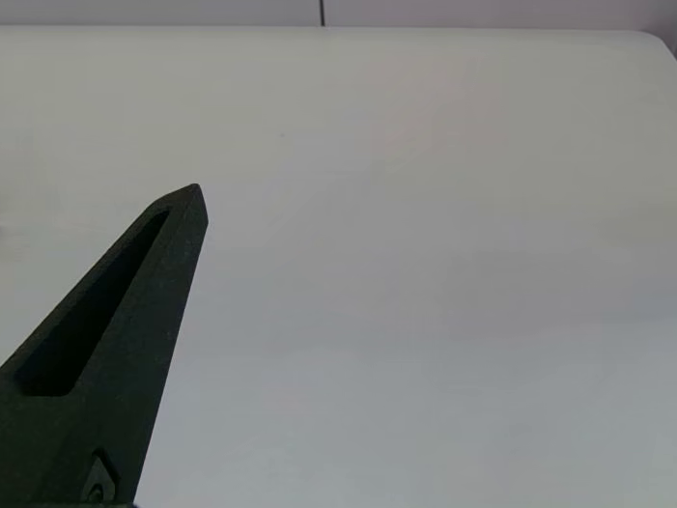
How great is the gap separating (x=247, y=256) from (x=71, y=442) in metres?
0.342

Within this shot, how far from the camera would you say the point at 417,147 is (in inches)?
19.70

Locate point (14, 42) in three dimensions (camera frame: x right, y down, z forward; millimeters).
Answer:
(-352, -232, 696)

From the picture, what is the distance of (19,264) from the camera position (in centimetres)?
42.2

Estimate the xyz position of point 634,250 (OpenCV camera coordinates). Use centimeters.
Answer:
(19.6, -0.2, 39.6)

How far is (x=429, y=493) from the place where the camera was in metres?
0.287

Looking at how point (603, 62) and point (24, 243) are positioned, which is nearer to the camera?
point (24, 243)

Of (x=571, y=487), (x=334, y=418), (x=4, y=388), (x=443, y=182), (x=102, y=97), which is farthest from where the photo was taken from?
(x=102, y=97)

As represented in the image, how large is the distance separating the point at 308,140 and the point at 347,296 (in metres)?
0.182

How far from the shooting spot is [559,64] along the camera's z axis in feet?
1.974

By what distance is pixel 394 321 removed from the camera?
365 mm

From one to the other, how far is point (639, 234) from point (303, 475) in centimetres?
27.2

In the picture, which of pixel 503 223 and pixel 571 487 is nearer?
pixel 571 487

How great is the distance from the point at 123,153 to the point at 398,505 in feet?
1.200

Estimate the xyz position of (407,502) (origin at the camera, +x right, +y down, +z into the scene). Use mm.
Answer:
(32, 112, 284)

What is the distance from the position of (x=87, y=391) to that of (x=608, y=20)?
2.358 feet

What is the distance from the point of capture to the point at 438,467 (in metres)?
0.295

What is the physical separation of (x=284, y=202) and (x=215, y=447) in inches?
7.69

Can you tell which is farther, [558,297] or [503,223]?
[503,223]

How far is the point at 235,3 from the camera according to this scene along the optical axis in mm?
687

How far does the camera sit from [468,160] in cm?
48.2

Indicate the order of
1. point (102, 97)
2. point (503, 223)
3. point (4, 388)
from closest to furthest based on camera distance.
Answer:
point (4, 388) → point (503, 223) → point (102, 97)

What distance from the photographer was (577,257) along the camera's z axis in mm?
395
